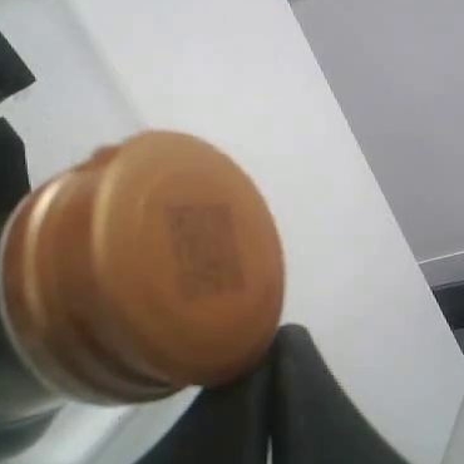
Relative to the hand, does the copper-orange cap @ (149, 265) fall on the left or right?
My answer: left.
